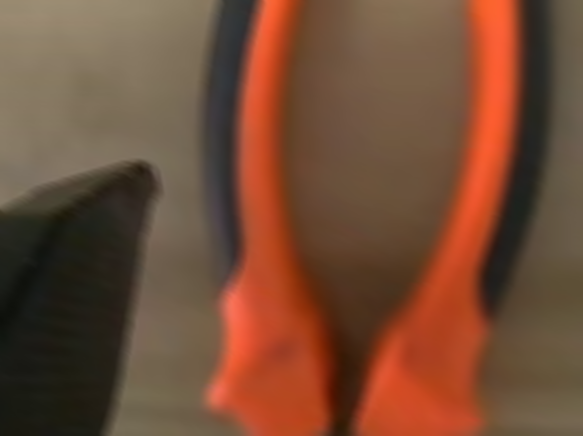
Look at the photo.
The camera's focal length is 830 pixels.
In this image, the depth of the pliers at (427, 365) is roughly 139 millimetres.
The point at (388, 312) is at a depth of 152 millimetres.
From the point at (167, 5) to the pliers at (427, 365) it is 79 millimetres.
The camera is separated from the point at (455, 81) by 147 millimetres.
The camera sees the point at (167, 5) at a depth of 152 millimetres.
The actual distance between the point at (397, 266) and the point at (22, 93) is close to 76 millimetres.
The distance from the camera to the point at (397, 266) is 151 millimetres.
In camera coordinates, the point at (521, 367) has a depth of 153 millimetres.
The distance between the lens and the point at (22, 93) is 156 millimetres.
